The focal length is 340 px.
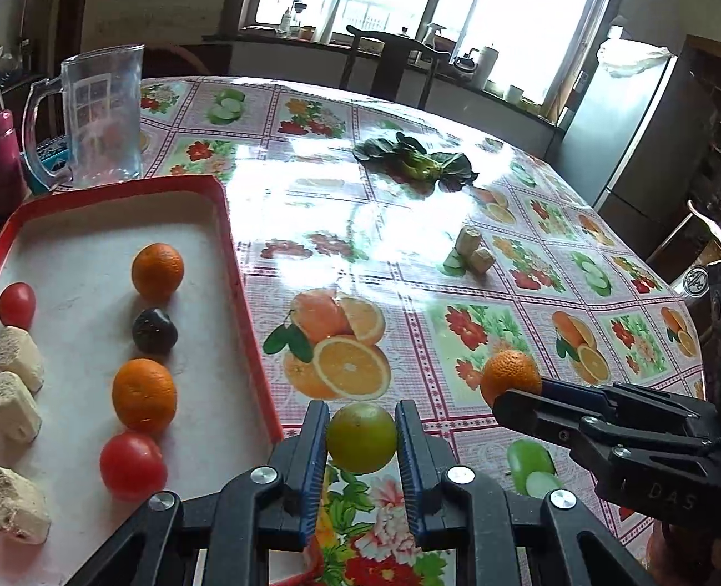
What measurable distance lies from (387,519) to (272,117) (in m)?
0.471

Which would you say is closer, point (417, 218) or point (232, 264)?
point (232, 264)

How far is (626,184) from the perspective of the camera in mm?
1157

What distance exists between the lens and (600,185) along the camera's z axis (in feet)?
4.162

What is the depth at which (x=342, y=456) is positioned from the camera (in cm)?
10.3

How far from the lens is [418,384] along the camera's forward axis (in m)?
0.209

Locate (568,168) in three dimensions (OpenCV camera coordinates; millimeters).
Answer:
(1104, -690, 1500)

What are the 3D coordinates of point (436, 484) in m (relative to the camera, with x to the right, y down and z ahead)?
(0.019, 0.047, 0.074)

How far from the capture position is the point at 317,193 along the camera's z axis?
1.130 feet

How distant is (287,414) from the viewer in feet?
0.566

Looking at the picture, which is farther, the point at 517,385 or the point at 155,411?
the point at 517,385

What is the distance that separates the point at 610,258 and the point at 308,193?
465 mm

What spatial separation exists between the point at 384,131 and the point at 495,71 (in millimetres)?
1524

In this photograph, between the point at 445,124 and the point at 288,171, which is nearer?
the point at 288,171

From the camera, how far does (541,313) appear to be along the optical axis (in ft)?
1.009

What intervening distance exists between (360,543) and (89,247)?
10.99 inches

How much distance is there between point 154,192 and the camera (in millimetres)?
254

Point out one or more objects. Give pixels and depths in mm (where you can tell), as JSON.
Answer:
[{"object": "small tomato", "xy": [16, 304]}, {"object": "red-rimmed tray", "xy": [202, 346], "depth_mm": 184}, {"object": "fruit-patterned tablecloth", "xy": [433, 268], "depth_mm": 306}, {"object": "clear plastic jug", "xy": [99, 119]}, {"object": "green fruit", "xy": [362, 438], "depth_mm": 102}, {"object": "dark plum-like fruit", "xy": [155, 331], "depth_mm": 161}]
